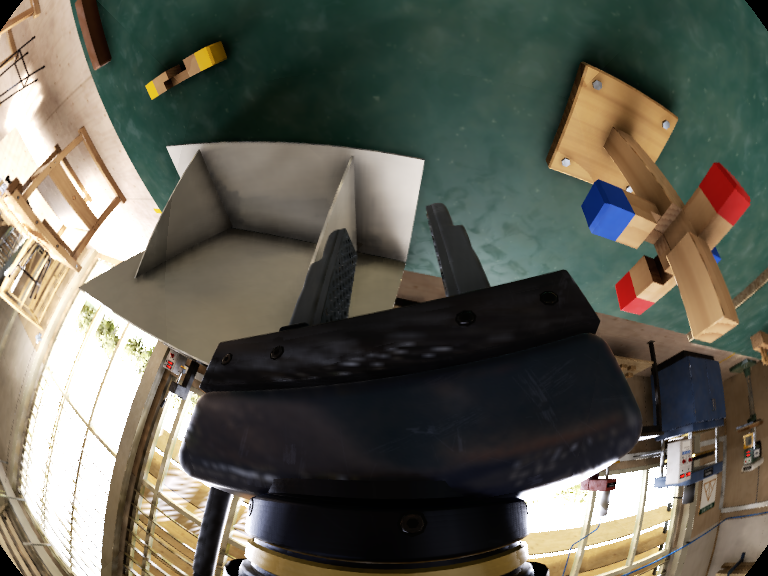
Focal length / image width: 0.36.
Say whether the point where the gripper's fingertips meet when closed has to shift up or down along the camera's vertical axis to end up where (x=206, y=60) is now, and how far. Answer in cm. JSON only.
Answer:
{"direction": "up", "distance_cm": 21.5}

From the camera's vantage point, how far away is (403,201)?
34.5 cm

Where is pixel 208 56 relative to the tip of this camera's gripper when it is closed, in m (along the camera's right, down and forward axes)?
(-0.191, -0.217, 0.029)

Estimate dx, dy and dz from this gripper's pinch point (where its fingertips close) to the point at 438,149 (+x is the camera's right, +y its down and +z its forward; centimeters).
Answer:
(5.6, -11.9, 12.1)

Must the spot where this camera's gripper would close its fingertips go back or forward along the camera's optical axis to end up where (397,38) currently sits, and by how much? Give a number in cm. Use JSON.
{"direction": "forward", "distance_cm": 2.7}

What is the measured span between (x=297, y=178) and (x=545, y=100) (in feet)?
1.03

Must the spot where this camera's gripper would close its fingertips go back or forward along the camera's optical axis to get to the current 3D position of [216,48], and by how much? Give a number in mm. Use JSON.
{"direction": "forward", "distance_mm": 30}

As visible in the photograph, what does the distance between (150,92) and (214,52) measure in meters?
0.14

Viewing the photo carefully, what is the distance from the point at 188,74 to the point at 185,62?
28 millimetres

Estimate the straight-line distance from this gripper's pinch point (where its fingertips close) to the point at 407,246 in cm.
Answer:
26.6

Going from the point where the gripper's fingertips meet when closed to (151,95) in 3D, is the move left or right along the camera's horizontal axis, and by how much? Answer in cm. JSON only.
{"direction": "left", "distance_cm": 31.9}

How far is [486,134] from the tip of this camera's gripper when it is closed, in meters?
0.19

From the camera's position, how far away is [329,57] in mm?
205

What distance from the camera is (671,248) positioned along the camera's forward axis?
116 millimetres

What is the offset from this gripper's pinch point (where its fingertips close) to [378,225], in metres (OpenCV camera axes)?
(-0.011, -0.058, 0.240)

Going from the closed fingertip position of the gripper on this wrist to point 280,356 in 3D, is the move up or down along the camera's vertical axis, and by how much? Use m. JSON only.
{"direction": "down", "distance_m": 0.050}

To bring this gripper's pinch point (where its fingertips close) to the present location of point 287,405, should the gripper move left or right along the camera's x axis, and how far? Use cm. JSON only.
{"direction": "left", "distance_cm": 2.5}

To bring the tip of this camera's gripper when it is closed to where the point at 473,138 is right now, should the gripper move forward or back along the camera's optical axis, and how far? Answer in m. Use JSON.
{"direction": "forward", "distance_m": 0.098}

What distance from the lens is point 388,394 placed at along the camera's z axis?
0.05 metres

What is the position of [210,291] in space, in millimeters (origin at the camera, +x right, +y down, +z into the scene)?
(-203, 4, 283)
